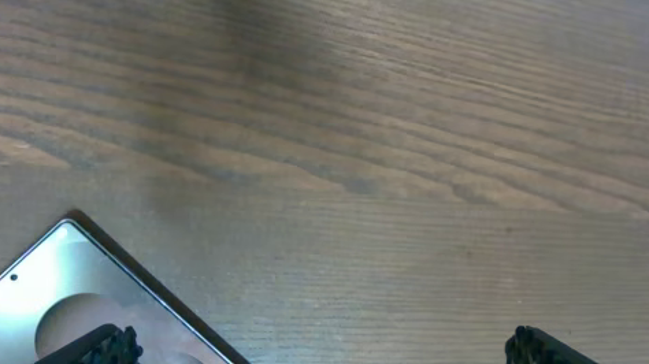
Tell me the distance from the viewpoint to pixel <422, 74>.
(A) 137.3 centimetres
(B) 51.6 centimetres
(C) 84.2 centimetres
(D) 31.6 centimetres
D
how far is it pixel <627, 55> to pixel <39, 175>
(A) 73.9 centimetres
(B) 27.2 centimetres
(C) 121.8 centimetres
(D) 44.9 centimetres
D
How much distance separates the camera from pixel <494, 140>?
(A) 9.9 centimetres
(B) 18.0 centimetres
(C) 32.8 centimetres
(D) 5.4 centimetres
C
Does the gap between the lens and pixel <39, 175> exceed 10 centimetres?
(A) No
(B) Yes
B
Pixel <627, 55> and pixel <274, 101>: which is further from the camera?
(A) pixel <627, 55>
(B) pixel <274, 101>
A
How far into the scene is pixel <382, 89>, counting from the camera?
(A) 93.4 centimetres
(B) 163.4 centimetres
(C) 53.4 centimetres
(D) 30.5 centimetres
D
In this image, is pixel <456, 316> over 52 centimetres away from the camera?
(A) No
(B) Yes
A
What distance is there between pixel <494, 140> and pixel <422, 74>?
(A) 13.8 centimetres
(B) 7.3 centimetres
B
